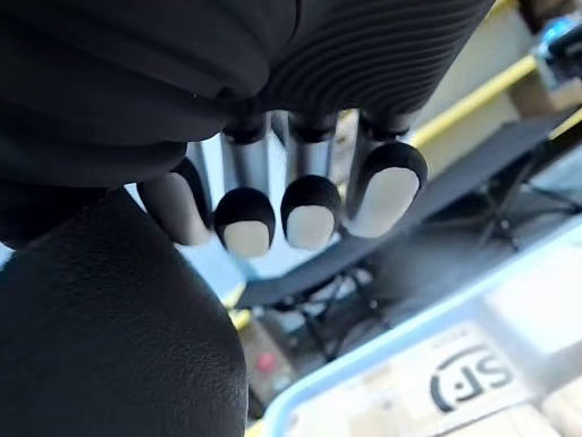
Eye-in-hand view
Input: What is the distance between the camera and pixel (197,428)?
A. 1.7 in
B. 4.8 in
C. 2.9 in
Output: C. 2.9 in
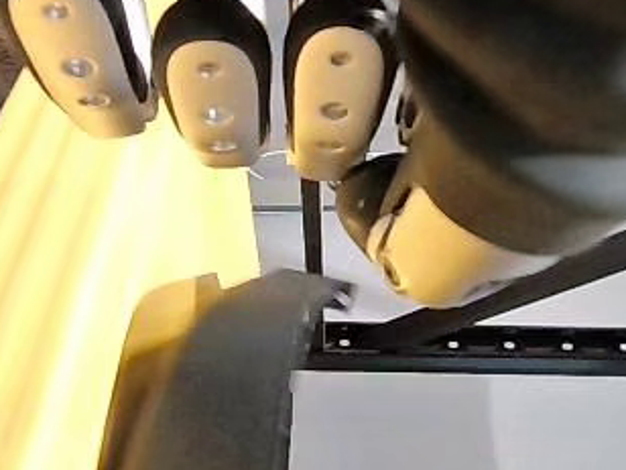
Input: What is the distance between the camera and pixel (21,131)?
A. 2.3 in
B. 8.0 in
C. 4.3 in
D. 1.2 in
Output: B. 8.0 in
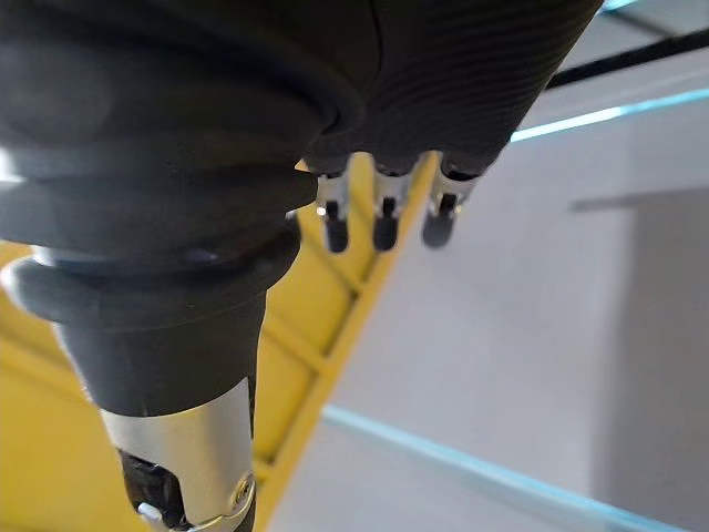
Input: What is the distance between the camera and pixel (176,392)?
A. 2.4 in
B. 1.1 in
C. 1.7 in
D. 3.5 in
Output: A. 2.4 in
